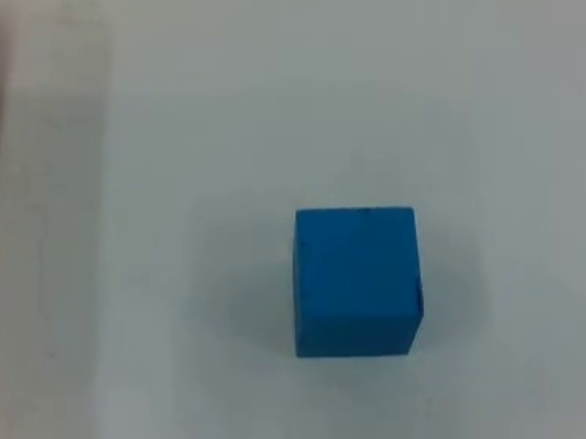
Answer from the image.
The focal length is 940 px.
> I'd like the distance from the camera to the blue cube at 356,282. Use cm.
37.6 centimetres.
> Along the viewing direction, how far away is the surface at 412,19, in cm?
51.6 centimetres.
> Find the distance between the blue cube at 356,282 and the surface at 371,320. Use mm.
17 millimetres.
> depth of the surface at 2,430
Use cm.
39.3 centimetres.
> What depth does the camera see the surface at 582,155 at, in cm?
47.3 centimetres.
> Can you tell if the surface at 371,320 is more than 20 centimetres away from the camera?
Yes.
